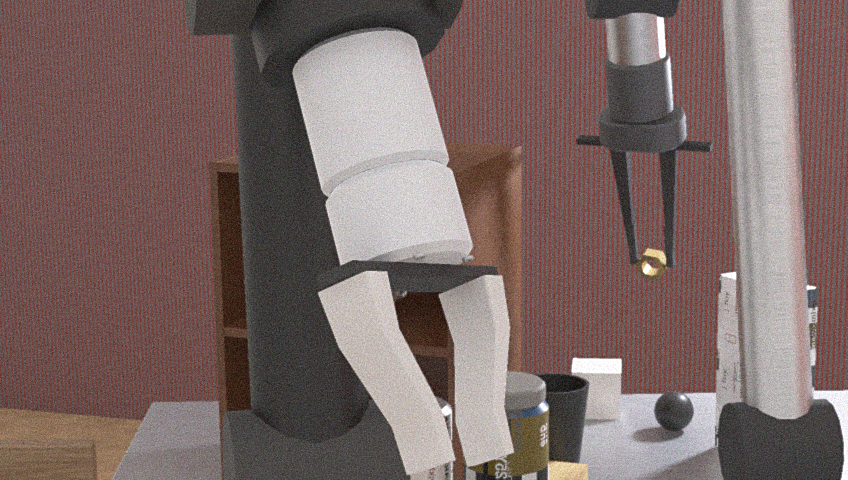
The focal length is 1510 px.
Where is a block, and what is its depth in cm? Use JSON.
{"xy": [601, 387], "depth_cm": 155.4}
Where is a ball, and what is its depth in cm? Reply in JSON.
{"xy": [673, 411], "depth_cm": 150.1}
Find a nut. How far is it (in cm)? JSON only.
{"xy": [649, 271], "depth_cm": 146.2}
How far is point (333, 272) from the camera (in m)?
0.603
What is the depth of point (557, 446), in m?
1.369
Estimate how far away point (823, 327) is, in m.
3.912
